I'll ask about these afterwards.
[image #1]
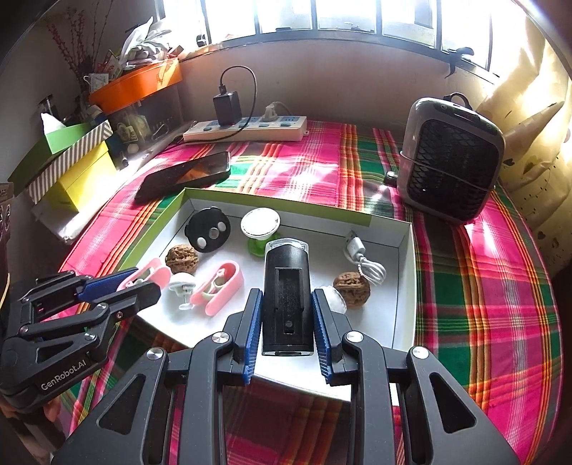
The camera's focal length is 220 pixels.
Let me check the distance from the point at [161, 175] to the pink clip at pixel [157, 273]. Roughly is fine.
25 centimeters
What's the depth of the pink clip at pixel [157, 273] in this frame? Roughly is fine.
14 centimeters
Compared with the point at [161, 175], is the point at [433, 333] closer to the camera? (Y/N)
Y
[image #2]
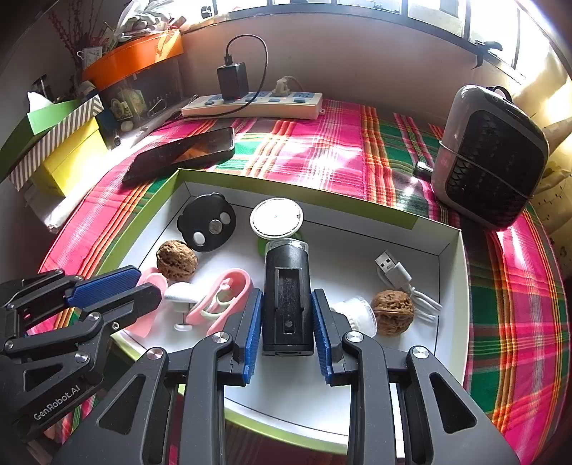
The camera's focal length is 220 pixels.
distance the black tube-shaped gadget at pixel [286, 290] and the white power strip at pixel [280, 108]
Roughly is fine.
30 centimeters
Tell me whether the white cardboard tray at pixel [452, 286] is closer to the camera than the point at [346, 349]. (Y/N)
N
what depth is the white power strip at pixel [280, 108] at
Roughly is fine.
30 centimeters
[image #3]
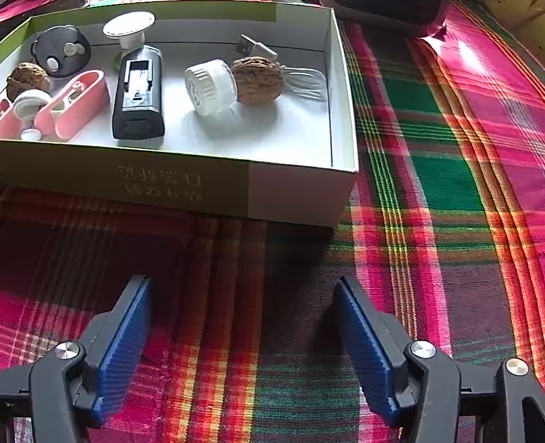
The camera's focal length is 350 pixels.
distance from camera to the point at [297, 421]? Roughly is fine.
10 centimeters
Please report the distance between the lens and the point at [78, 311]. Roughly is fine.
12 centimeters
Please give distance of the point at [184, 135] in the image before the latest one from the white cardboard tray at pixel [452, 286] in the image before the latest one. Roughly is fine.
39 centimeters
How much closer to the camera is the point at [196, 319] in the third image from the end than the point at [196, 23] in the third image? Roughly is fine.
4 centimeters
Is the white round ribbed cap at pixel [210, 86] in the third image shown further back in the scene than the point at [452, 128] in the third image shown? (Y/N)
N
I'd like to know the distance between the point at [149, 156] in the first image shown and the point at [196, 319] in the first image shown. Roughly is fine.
45 centimeters
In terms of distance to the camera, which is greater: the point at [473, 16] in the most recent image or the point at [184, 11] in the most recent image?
the point at [473, 16] in the most recent image
